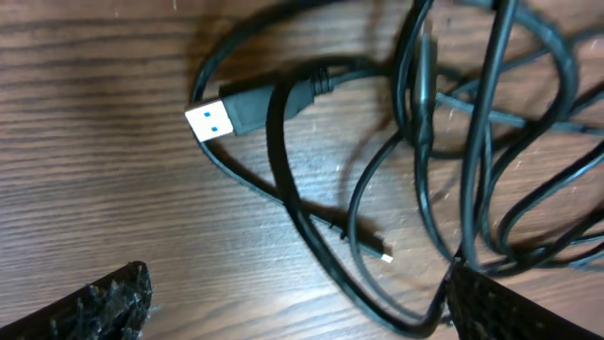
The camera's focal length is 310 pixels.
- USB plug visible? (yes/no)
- Yes
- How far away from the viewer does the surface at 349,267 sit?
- Its depth is about 0.173 metres.
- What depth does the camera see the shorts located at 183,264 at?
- I can't spot any shorts.
